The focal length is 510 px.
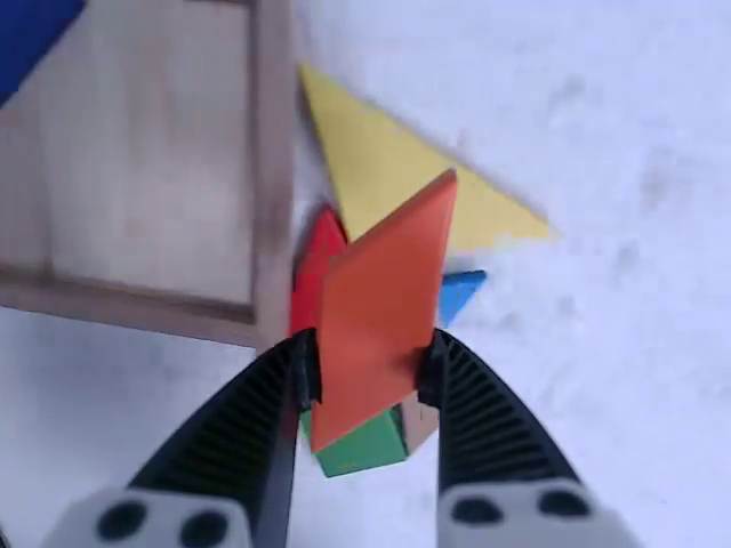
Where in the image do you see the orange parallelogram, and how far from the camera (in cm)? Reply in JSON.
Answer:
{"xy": [383, 291], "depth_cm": 11.8}

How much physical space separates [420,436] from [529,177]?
10.7cm

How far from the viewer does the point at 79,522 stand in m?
0.070

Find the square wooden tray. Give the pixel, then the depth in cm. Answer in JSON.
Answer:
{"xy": [272, 171], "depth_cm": 16.7}

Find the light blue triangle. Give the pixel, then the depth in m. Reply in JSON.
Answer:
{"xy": [459, 292], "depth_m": 0.180}

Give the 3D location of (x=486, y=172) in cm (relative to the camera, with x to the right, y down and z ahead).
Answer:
(3.7, -3.4, 17.4)

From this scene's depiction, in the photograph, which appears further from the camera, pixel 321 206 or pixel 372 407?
pixel 321 206

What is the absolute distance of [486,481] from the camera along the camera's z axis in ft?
0.270

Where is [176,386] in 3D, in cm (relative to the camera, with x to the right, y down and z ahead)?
(-8.0, 4.5, 20.6)

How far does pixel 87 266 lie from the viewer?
187mm

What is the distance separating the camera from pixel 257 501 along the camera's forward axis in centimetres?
7.9

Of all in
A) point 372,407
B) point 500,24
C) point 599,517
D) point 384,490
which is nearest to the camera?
point 599,517

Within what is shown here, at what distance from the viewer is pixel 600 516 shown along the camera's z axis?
7.3 centimetres

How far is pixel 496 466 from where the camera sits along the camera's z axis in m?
0.086

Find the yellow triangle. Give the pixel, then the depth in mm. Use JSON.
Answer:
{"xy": [371, 166], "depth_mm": 165}

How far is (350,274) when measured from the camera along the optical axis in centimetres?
11.6

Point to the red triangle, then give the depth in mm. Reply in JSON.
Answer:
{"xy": [316, 257], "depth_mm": 177}

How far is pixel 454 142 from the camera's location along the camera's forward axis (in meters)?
0.170

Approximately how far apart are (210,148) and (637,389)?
0.183m

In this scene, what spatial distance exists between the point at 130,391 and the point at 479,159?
0.162 metres

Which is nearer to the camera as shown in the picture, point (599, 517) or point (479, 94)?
point (599, 517)

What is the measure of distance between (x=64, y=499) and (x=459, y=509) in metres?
0.225
